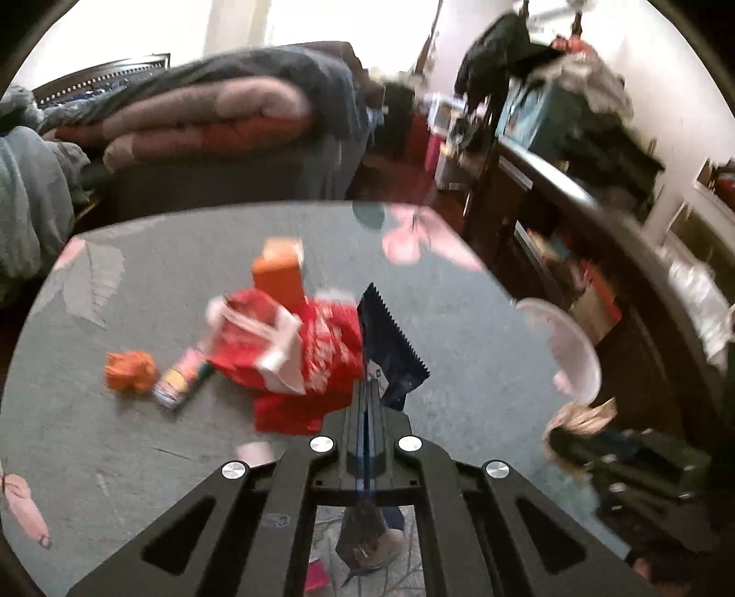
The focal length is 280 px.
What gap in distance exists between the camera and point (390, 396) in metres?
0.124

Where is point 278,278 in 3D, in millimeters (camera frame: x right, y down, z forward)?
(-59, -26, 190)

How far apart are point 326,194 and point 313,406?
0.675 metres

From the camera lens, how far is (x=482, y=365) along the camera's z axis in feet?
0.728

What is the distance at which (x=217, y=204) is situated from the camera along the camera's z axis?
1.642 feet

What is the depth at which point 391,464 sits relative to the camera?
7.5 cm

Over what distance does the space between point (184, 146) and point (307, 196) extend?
293 mm

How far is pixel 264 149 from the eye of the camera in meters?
0.438

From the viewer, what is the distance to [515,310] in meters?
0.285

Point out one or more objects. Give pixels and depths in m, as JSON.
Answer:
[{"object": "dark blue snack wrapper", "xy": [391, 354], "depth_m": 0.124}, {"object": "orange box", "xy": [280, 270], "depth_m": 0.190}]

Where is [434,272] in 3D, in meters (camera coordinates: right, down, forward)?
(0.078, -0.048, 0.299)

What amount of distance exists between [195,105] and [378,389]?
60.6 cm

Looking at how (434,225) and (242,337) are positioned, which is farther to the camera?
(434,225)

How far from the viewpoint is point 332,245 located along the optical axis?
295 millimetres

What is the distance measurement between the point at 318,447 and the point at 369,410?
0.087ft

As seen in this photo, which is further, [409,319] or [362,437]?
[409,319]

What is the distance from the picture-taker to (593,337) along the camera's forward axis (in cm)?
57.4

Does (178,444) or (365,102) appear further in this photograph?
(365,102)
